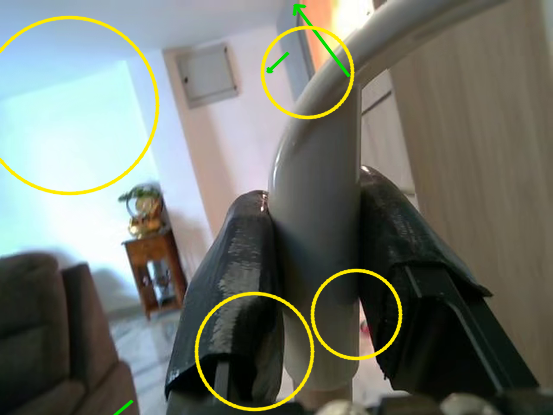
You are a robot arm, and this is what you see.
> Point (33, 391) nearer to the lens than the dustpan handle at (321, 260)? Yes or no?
no
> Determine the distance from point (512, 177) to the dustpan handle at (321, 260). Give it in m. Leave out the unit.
1.093
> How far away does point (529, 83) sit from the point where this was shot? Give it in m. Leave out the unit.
0.929
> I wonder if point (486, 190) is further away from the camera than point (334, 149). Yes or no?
yes
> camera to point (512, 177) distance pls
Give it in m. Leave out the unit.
0.961
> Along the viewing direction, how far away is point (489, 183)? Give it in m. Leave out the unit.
0.967
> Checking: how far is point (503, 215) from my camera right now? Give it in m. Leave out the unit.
0.977
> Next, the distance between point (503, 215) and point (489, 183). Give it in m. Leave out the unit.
0.102
